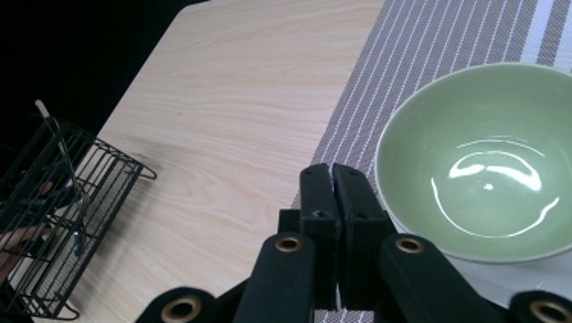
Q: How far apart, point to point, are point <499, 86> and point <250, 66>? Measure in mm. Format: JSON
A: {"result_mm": 338}
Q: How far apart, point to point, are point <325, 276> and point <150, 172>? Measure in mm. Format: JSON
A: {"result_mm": 451}
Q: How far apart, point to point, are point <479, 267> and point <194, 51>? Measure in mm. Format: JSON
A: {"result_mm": 552}
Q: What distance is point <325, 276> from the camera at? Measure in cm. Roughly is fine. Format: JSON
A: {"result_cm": 8}
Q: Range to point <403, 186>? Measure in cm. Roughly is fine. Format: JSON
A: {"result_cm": 22}
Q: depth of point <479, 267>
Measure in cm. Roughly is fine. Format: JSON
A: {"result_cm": 21}
